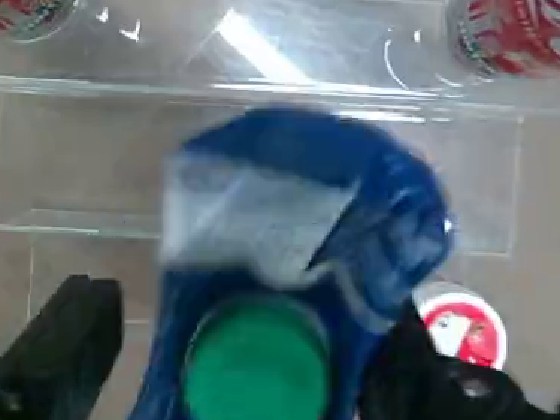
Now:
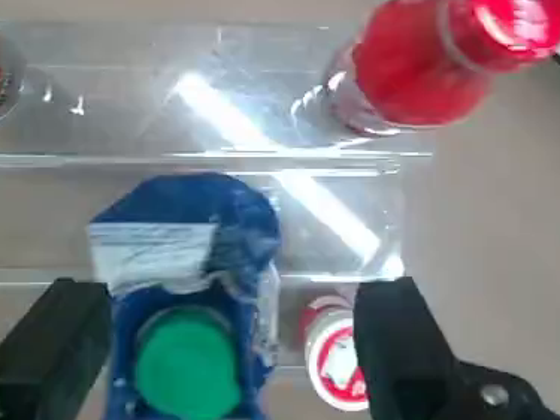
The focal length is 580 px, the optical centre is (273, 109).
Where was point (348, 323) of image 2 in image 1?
[451, 297]
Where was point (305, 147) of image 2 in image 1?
[424, 86]
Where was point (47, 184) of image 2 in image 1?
[97, 117]
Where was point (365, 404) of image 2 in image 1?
hidden
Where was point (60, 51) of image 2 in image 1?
out of view
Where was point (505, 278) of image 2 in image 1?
out of view
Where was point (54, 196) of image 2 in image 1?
[105, 131]
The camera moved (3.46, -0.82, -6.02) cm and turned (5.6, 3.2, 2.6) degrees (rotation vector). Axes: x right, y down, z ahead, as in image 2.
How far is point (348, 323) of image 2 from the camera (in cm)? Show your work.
In image 1: (451, 297)
Lens distortion: small
Without the rotation = (451, 297) rotated by (-5.6, -3.2, -2.6) degrees = (432, 350)
Parallax in x = 432 − 348 = 84 px
Pixels from centre = 432 − 273 = 159 px
Depth = (focal length × move right − pixels from centre × move ahead) / parallax = (580 × 3.46 − 159 × (-6.02)) / 84 = (2006.8 − (-957.18)) / 84 = 2963.98 / 84 = 35.3 cm
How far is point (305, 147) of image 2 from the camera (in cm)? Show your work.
In image 1: (424, 86)
Lens distortion: small
Without the rotation = (424, 86) rotated by (-5.6, -3.2, -2.6) degrees = (390, 137)
Parallax in x = 390 − 305 = 85 px
Pixels from centre = 390 − 273 = 117 px
Depth = (focal length × move right − pixels from centre × move ahead) / parallax = (580 × 3.46 − 117 × (-6.02)) / 85 = (2006.8 − (-704.34)) / 85 = 2711.14 / 85 = 31.9 cm
